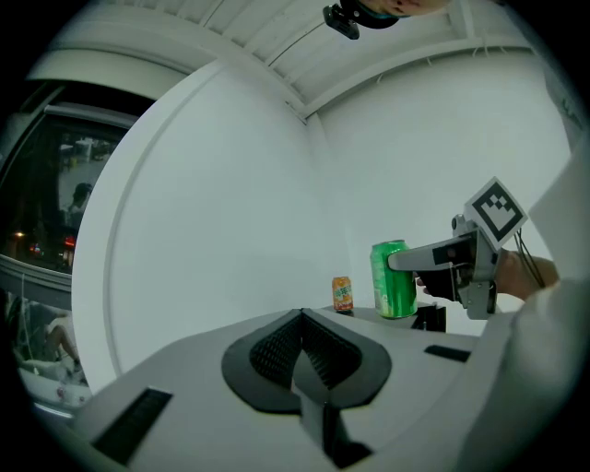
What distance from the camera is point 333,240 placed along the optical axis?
2.763ft

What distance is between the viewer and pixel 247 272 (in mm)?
449

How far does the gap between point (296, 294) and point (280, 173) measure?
0.615 meters

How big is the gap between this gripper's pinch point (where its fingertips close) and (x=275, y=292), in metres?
0.438

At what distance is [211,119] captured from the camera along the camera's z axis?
45.6cm

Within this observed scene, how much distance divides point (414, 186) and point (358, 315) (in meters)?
0.769

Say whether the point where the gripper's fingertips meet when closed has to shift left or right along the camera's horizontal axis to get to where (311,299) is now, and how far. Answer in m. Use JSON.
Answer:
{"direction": "right", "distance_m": 0.060}

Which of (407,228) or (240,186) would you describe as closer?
(240,186)

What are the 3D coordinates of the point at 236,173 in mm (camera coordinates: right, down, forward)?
(-246, -253, 508)

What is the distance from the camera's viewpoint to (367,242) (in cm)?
74.5

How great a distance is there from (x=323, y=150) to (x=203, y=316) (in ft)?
4.136

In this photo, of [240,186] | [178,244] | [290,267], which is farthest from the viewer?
[290,267]

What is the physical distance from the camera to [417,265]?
0.136m

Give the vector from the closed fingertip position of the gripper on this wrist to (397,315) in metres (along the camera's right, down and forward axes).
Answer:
(0.137, 0.062, 0.049)

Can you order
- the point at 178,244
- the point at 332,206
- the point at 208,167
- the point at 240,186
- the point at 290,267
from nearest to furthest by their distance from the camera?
the point at 178,244, the point at 208,167, the point at 240,186, the point at 290,267, the point at 332,206

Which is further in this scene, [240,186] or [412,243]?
[412,243]

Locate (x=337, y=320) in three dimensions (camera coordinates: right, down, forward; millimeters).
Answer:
(28, 58, 86)

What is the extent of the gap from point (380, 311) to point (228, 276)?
40.7 cm

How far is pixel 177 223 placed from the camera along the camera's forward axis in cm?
32.3

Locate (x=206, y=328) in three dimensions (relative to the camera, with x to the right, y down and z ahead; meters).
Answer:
(-0.253, 0.259, 0.306)

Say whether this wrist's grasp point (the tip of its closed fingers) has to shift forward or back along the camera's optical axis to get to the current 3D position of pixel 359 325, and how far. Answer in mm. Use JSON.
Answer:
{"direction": "back", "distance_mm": 37}

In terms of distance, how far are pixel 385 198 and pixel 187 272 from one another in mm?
968

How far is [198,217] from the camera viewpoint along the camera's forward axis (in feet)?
1.223

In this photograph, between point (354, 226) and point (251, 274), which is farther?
point (354, 226)

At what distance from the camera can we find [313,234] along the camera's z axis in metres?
0.792

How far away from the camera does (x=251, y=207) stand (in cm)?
52.6

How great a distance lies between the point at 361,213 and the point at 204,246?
81.0 cm
